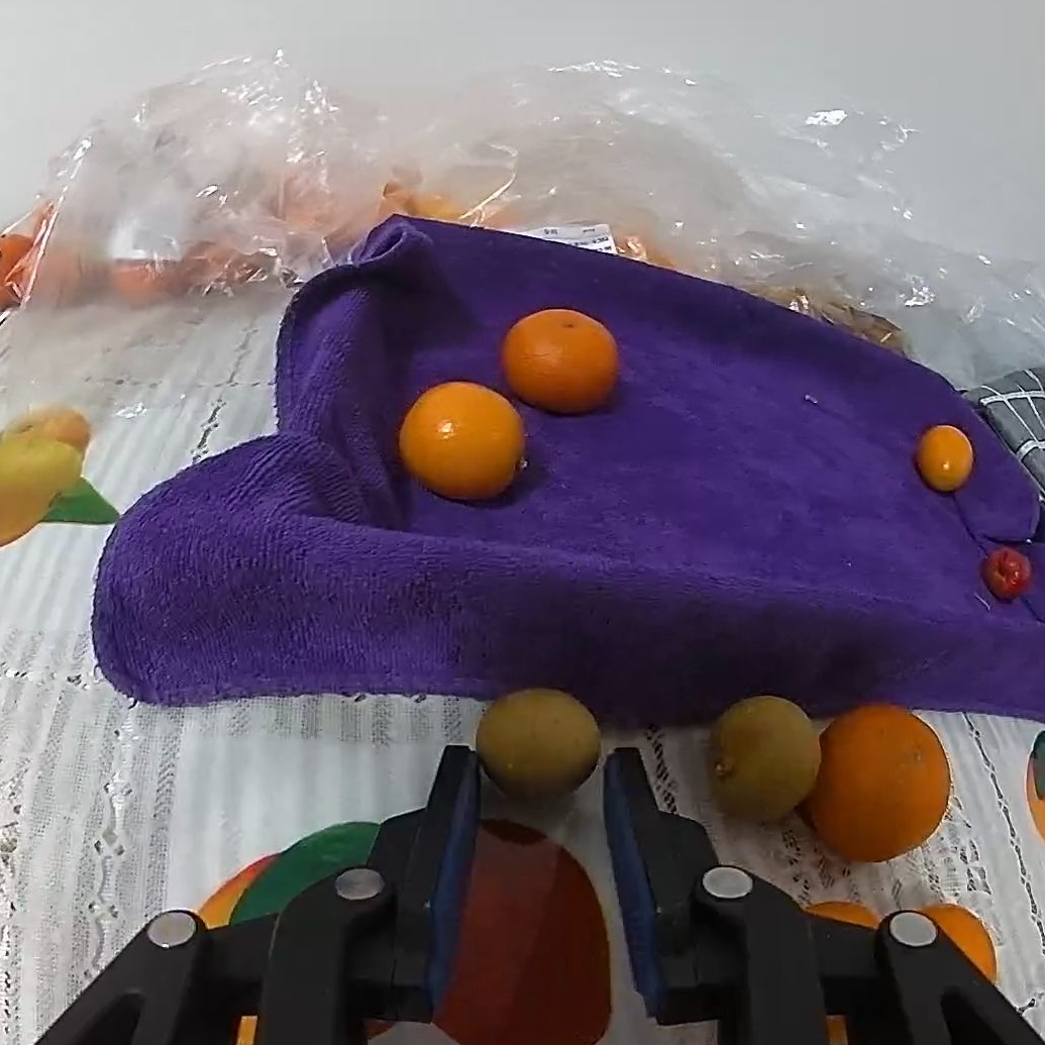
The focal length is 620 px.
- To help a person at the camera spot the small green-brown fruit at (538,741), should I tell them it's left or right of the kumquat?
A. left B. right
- A. left
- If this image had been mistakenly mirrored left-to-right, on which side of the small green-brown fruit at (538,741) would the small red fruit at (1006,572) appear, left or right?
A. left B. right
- A. left
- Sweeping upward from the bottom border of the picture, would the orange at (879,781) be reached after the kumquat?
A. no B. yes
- A. no
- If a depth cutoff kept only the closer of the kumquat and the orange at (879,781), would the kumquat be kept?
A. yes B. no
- B. no
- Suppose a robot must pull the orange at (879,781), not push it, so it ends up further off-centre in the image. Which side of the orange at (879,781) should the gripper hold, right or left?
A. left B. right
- B. right
